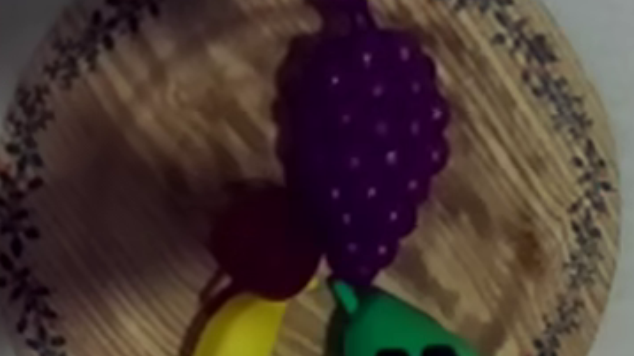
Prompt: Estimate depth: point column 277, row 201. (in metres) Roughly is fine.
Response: 0.30 metres

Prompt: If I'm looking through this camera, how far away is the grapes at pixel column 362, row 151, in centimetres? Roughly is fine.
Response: 29 centimetres

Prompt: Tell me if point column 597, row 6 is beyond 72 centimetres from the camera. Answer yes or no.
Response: no

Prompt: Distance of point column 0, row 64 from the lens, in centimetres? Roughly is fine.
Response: 31 centimetres

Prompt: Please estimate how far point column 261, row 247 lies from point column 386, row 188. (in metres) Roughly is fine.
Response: 0.06 metres

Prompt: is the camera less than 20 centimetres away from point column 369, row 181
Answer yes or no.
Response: no

